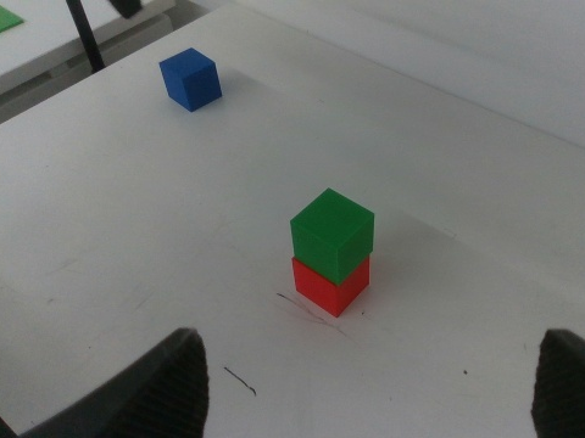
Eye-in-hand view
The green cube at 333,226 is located 0.302 meters from the end effector's fingertips.
